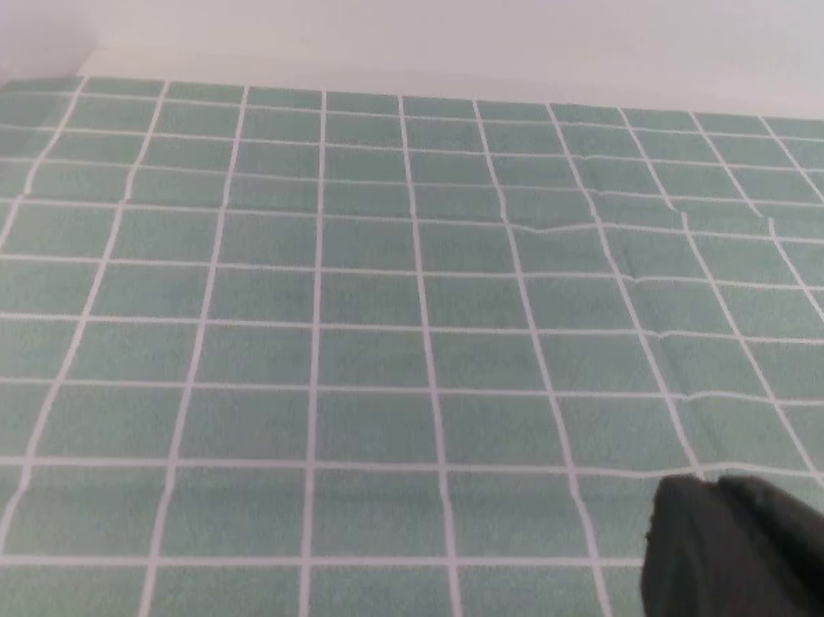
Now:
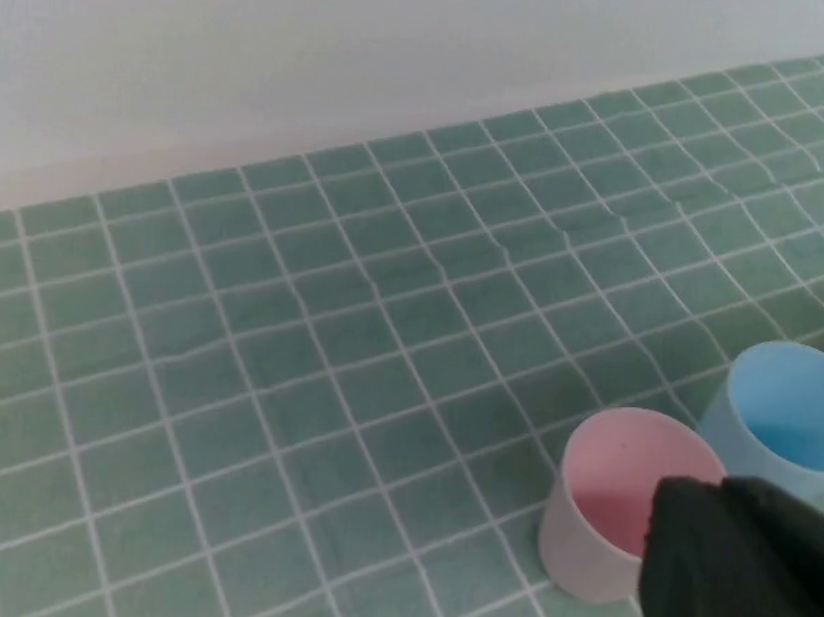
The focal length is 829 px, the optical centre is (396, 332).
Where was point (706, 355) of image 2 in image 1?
out of view
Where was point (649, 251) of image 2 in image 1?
out of view
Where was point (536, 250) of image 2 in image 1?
out of view
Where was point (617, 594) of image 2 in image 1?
out of view
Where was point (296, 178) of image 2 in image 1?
[621, 153]
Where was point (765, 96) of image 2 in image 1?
out of view
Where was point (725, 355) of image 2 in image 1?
out of view
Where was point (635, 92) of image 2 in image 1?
out of view
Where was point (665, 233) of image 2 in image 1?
out of view
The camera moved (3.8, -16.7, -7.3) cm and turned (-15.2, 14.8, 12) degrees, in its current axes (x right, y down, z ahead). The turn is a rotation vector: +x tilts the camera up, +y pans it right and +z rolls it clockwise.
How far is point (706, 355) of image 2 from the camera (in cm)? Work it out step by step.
Same point in image 1: out of view, so can't triangulate
Depth ≈ 51.7 cm
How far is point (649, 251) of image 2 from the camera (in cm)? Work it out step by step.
Same point in image 1: out of view, so can't triangulate
Depth ≈ 56.9 cm
